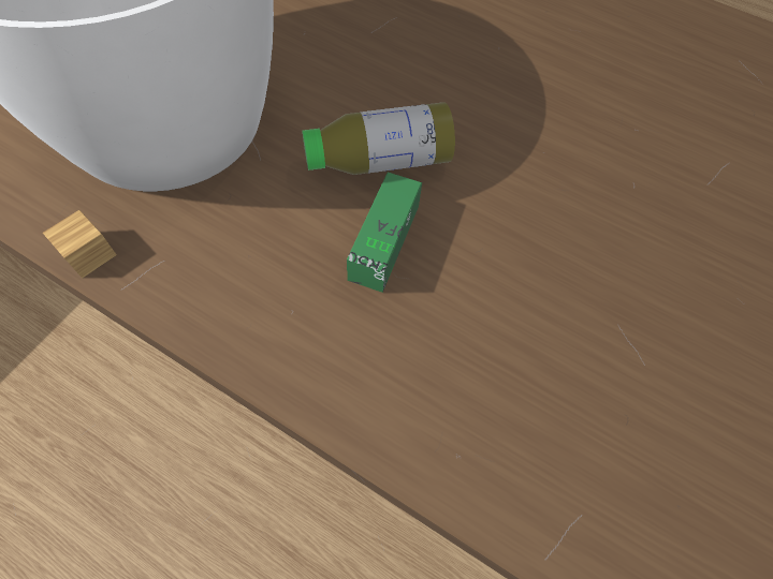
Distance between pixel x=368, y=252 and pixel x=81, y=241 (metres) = 0.19
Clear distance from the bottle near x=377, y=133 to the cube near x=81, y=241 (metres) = 0.15
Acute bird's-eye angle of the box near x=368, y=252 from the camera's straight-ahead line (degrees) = 16
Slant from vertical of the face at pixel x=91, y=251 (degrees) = 0
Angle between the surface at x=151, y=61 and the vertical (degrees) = 3
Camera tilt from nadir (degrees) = 28
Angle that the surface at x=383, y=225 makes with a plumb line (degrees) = 90
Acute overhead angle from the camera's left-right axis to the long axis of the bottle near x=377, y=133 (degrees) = 12
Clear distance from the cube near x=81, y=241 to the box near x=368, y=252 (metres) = 0.17
